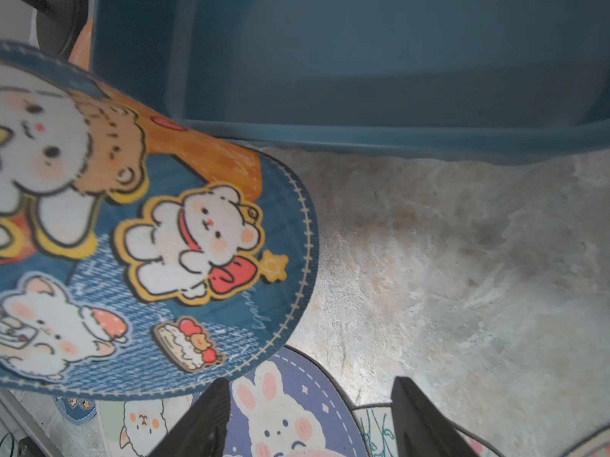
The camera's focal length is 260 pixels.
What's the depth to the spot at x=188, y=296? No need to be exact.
10 cm
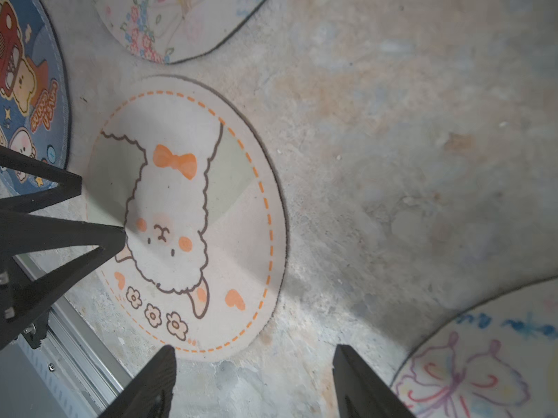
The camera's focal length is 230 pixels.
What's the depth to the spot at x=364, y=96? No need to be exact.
11 cm
